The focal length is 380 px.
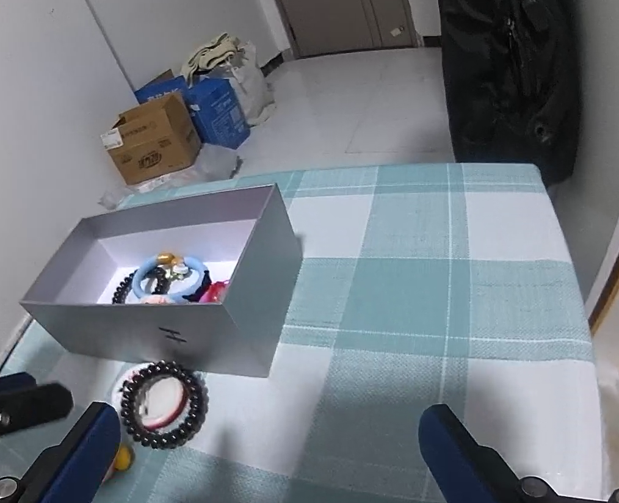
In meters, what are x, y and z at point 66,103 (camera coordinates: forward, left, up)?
(0.979, 0.770, 0.517)

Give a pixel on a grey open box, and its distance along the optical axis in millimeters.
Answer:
(201, 328), 174 millimeters

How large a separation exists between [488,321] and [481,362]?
0.087 ft

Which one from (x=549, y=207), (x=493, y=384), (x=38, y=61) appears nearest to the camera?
(x=493, y=384)

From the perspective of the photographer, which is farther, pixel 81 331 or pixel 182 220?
pixel 182 220

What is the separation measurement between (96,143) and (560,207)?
1305 mm

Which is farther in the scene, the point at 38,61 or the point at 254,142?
the point at 254,142

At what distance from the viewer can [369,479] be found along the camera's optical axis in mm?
142

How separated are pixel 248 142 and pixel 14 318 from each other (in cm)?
108.9

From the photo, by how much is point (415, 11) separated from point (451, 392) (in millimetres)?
2423

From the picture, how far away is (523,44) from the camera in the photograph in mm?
296

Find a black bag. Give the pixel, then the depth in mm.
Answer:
(500, 17), 289 mm

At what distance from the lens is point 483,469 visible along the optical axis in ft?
0.229

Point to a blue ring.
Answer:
(143,282)

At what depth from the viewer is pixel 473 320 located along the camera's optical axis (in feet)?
0.625

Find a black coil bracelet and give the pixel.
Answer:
(164,405)

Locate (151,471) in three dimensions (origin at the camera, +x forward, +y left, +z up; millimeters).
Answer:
(164, 83, -117)

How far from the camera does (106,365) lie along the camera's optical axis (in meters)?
0.230

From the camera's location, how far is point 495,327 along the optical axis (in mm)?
183

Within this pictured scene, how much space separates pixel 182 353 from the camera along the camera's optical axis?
19.6cm

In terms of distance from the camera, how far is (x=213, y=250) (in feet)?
0.901
